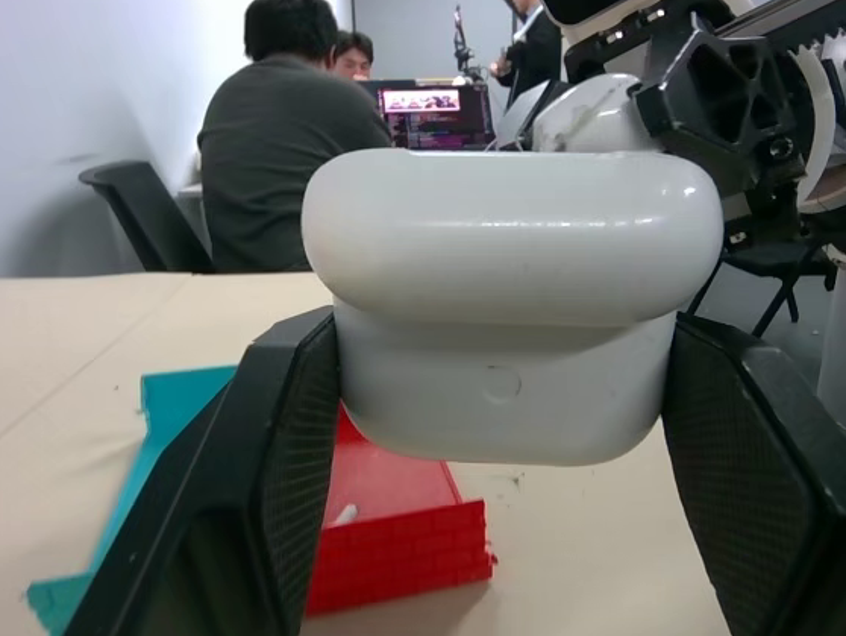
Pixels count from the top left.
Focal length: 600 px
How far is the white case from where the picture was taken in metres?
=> Roughly 0.08 metres
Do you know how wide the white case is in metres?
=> Roughly 0.05 metres
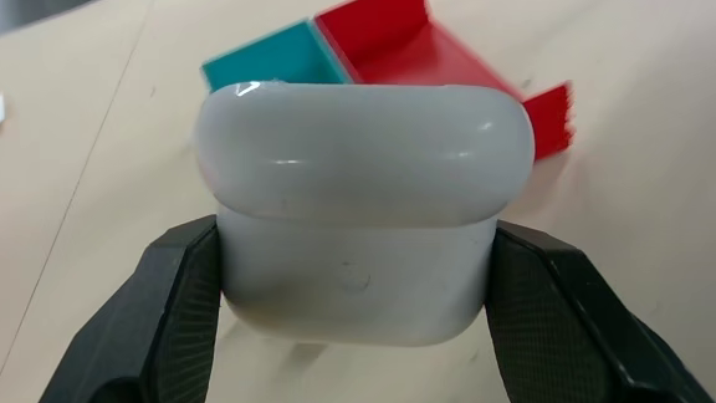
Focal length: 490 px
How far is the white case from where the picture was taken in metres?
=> Roughly 0.08 metres
